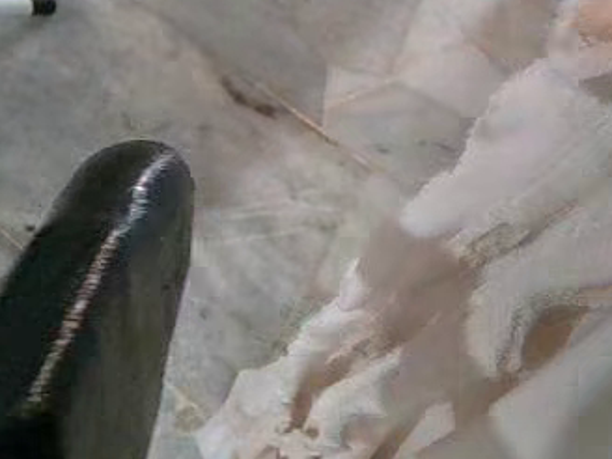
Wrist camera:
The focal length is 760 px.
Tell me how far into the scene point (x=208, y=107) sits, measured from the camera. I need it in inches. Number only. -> 34.3
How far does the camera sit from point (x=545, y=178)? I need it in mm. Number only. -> 84
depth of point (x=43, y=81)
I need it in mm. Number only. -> 879
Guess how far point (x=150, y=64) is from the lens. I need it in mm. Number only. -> 893
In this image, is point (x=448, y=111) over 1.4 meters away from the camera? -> nope
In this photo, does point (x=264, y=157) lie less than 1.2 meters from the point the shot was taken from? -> yep
